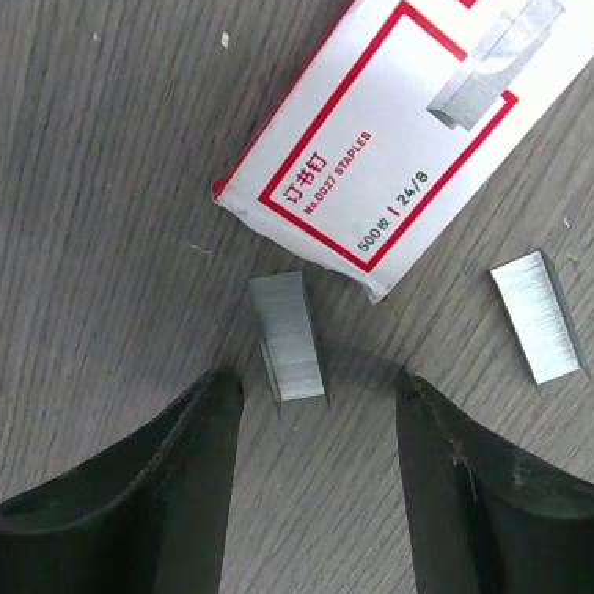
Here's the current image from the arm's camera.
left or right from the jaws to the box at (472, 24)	right
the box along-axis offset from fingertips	2.0 cm
